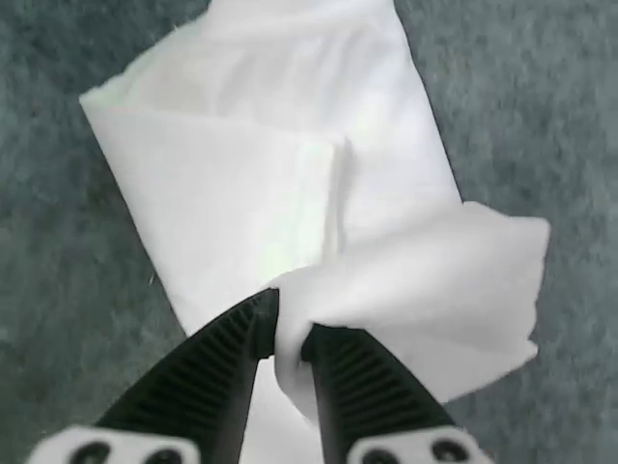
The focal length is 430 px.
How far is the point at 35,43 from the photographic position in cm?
17.1

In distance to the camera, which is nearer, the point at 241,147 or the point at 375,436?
the point at 375,436

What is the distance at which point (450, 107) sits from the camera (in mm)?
197

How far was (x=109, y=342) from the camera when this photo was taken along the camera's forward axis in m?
0.193

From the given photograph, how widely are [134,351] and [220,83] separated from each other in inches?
4.84

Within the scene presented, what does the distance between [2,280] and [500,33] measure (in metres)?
0.241

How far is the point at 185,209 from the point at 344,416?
5.05 inches

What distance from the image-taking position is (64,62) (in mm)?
174

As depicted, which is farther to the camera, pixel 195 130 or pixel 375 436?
pixel 195 130

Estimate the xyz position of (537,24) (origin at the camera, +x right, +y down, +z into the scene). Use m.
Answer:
(0.098, -0.094, 0.196)

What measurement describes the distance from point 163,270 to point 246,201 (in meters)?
0.047

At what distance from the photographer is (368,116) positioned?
0.632ft

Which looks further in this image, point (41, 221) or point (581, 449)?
point (581, 449)

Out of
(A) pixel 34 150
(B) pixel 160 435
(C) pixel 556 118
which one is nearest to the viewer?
(B) pixel 160 435

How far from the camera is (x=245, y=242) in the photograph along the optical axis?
0.185 m

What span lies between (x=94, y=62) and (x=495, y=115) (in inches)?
6.84

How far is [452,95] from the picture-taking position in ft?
0.644

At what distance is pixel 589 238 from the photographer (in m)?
0.215

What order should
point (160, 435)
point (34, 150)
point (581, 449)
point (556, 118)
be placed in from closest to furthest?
point (160, 435) → point (34, 150) → point (556, 118) → point (581, 449)

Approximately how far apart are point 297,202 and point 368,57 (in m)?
0.070

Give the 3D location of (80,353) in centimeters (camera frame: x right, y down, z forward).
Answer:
(-10.5, 5.3, 19.2)

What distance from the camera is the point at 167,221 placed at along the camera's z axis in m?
0.187

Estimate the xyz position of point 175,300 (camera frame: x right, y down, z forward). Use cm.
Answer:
(-6.3, 3.0, 19.2)
